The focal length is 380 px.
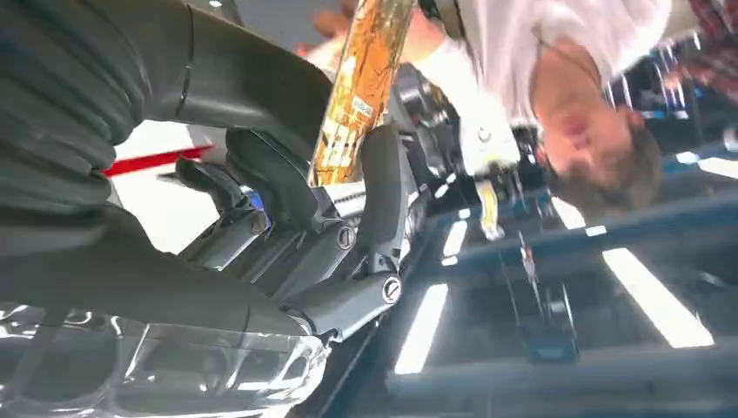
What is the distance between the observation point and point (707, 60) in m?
1.677

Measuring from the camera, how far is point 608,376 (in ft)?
6.340

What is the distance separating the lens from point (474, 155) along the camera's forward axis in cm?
188.6

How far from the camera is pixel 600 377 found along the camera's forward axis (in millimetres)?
1945

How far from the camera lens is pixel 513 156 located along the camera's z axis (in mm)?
1877

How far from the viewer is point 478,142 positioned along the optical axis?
1.862m
